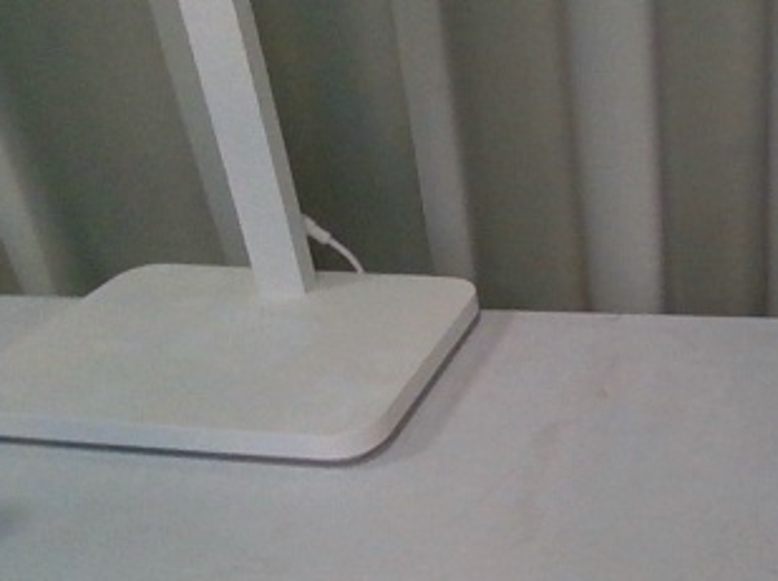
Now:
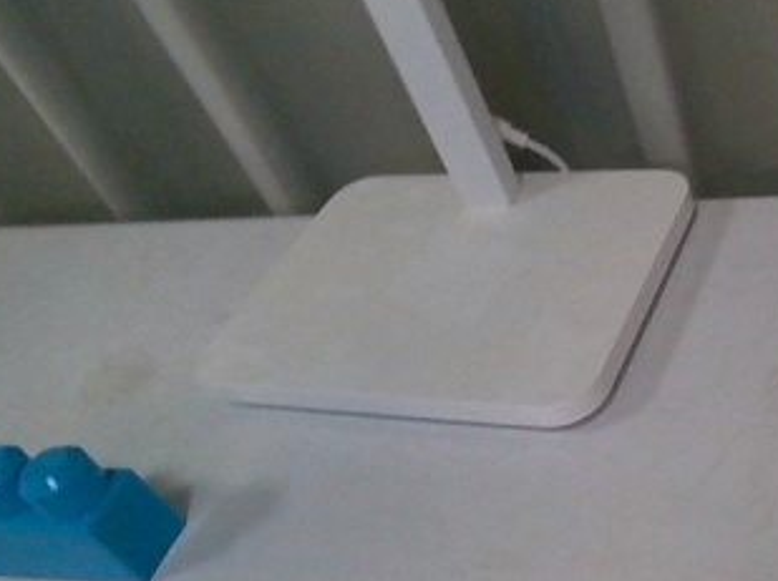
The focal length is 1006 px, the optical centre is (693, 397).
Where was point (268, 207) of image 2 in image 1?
[29, 293]
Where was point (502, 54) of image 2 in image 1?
[312, 166]
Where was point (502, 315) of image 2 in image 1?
[288, 370]
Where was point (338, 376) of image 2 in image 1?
[108, 409]
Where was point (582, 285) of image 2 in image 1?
[371, 351]
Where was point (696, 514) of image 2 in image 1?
[465, 529]
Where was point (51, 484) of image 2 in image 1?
out of view
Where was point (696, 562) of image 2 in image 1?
[463, 564]
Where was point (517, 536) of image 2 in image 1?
[286, 547]
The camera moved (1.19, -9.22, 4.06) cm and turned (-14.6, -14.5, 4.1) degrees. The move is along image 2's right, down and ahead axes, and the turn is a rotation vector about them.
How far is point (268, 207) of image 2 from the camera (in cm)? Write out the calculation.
In image 1: (29, 293)
Lens distortion: too large to triangulate
Estimated depth ≈ 66.4 cm
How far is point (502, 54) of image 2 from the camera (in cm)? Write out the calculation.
In image 1: (312, 166)
Lens distortion: small
Without the rotation = (312, 166) rotated by (14.6, 14.5, -4.1) degrees = (538, -82)
Parallax in y = -82 - 54 = -136 px
Pixels from centre = -82 - 397 = -479 px
Depth = (focal length × move down - pixels from centre × move ahead) / parallax = (1006 × (-9.22) - (-479) × 4.06) / (-136) = (-9275.32 - (-1944.74)) / (-136) = -7330.58 / (-136) = 53.9 cm
